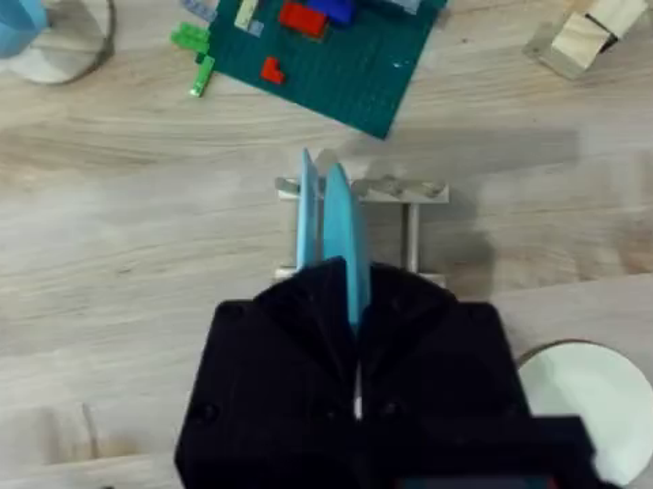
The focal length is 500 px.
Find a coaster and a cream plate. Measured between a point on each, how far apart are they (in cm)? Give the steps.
Coaster: pixel (70, 46), depth: about 38.8 cm
Cream plate: pixel (597, 400), depth: about 36.8 cm
Difference in the image plane: about 48.4 cm
Depth difference = 38.8 - 36.8 = 2.0 cm
Straight-line distance = sqrt(difference in the image plane^2 + depth difference^2) = sqrt(48.4^2 + 2.0^2) = 48.4 cm
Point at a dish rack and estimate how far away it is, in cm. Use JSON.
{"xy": [421, 193], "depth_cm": 36.4}
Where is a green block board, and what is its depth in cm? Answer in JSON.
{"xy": [317, 55], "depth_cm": 38.1}
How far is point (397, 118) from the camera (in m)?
0.38
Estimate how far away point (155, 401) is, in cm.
39.4
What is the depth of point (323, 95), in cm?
38.2
